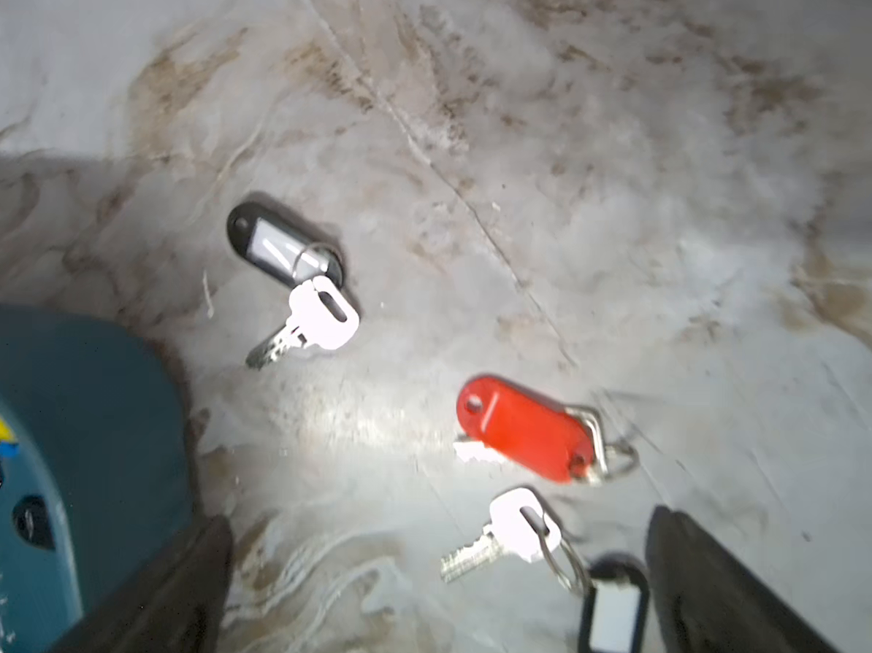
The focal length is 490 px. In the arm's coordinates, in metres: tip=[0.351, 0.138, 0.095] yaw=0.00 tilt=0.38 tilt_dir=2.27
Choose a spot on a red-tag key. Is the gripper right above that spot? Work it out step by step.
Red-tag key: pixel (526, 427)
Spot straight below the gripper: (504, 373)
Error right in the image: about 0.009 m
Error up in the image: about -0.016 m
Image right, in the arm's axes = (cos(yaw), sin(yaw)) = (cos(0.00), sin(0.00)) = (1.000, 0.000)
Image up, in the arm's axes = (-sin(yaw), cos(yaw)) = (0.000, 1.000)
Move = error right * image right + error up * image up = 0.009 * (1.000, 0.000) + (-0.016) * (0.000, 1.000) = (0.009, -0.016) m
Target = tip + move = (0.351, 0.138) + (0.009, -0.016) = (0.360, 0.122) m
Distance to move = sqrt(0.009^2 + (-0.016)^2) = 0.018 m
Lined up (within 0.02 m)? 0.018 < 0.02, so yes
